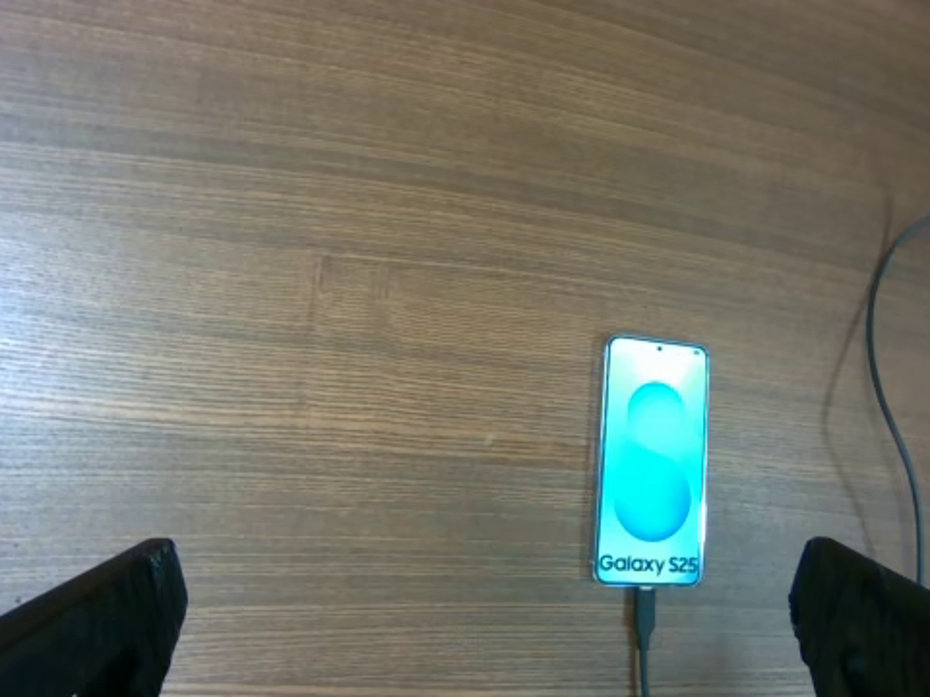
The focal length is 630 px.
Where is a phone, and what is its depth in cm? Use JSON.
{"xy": [657, 370], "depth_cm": 38.4}
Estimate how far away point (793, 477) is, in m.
0.413
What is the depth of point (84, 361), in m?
0.306
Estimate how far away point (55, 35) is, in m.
0.321
